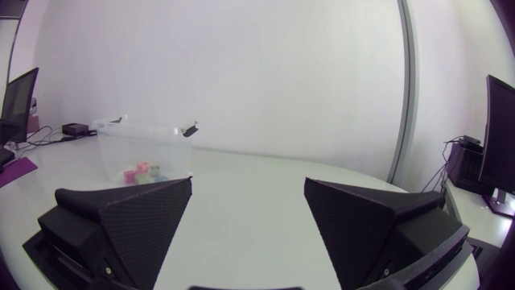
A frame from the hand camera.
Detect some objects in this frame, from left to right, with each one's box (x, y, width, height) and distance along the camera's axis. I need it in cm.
1. clear plastic box: [92, 116, 100, 69]; 38.2 cm
2. pink cube: [124, 170, 12, 14]; 40.9 cm
3. pink cube: [137, 162, 13, 10]; 40.1 cm

